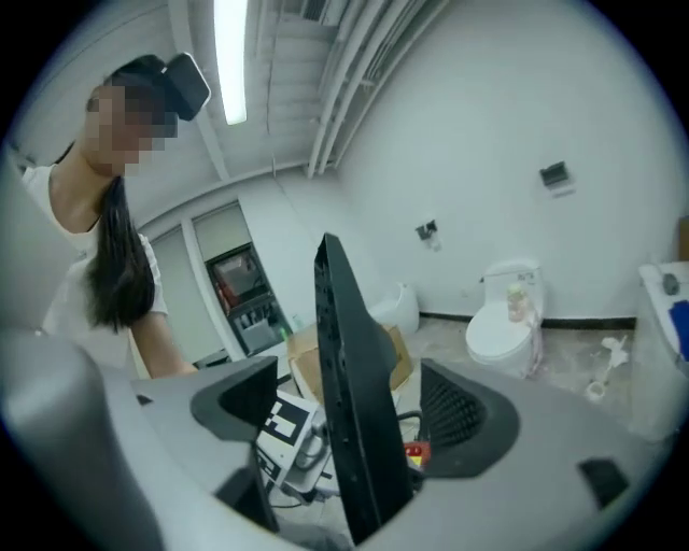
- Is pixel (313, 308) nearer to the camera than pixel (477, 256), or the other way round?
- pixel (477, 256)
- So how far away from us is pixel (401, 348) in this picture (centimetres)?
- 116 centimeters
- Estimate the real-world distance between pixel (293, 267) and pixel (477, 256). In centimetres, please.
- 200 centimeters
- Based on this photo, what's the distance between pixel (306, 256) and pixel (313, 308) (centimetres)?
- 69 centimeters
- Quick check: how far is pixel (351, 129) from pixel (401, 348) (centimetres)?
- 240 centimeters
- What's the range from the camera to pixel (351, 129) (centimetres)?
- 156 centimeters
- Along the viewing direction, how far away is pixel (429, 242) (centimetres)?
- 151 centimeters
